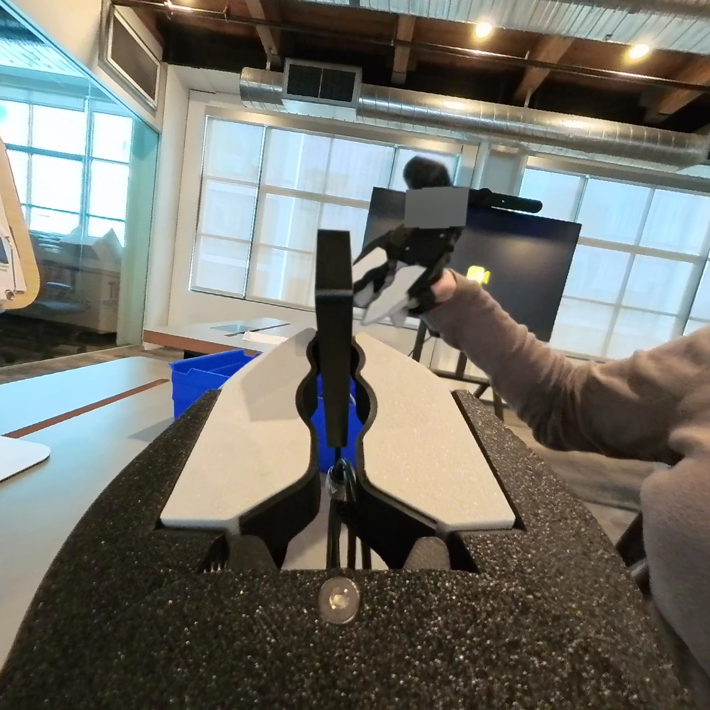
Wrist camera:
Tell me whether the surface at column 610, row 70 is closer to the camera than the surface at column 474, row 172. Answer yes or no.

yes

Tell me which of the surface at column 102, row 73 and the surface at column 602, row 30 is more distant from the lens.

the surface at column 102, row 73

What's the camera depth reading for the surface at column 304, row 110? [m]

3.36 m

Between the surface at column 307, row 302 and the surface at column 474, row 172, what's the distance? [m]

2.35 m

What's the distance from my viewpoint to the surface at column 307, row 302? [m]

4.38 m

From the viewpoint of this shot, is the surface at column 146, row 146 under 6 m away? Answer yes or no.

yes

